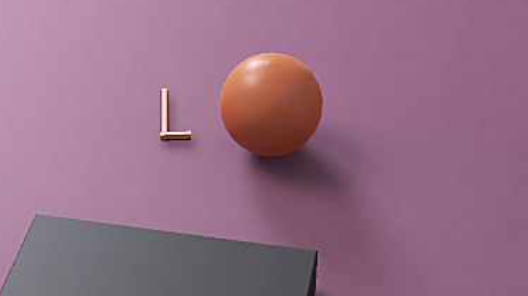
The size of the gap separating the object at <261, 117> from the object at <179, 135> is 23 millimetres.
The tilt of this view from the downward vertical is 51°.
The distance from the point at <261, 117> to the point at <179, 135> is 66 millimetres.
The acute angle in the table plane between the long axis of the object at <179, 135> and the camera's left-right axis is 86°.
